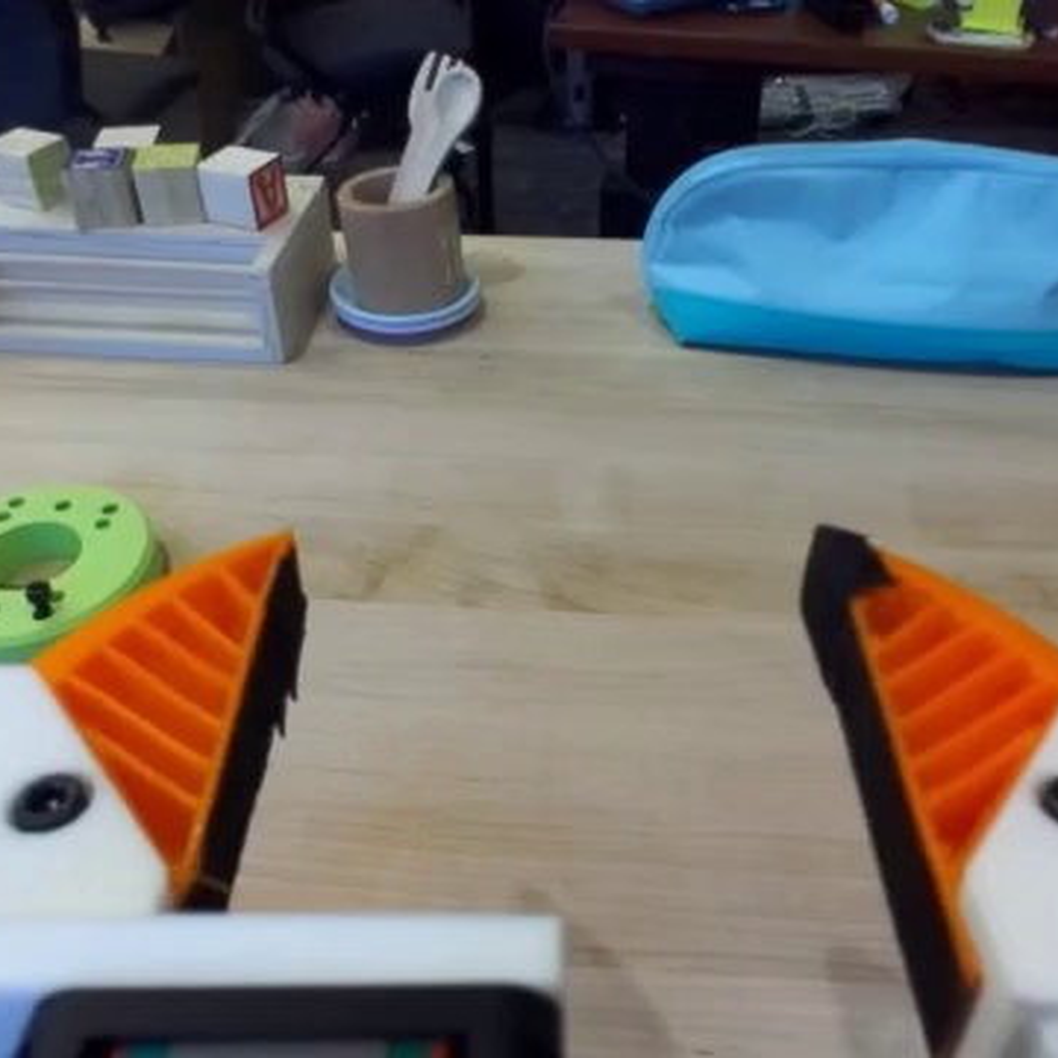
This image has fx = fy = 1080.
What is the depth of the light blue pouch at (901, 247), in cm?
49.5
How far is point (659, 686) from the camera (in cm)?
37.4
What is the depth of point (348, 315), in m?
0.54
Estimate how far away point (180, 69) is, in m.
2.17
